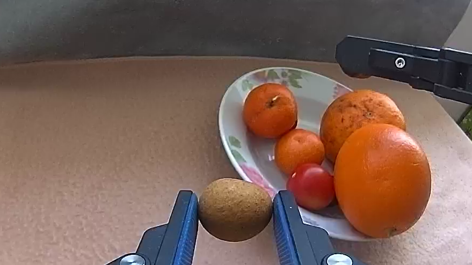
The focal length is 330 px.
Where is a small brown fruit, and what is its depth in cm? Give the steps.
Position in the image: (234, 210)
Endpoints: (227, 240), (242, 181)
Size in the image = √((242 − 227)² + (240 − 181)²) = 61 px
Real size ≈ 2.2 cm
Depth = focal length × real size ÷ size in the image = 330 × 2.2 ÷ 61 = 11.9 cm
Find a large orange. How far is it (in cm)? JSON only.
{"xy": [380, 166], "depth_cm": 17.6}
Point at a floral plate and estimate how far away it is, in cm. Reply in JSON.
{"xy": [252, 154], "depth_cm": 23.6}
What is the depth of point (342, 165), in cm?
19.7
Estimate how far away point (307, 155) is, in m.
0.230
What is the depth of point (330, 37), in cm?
35.8
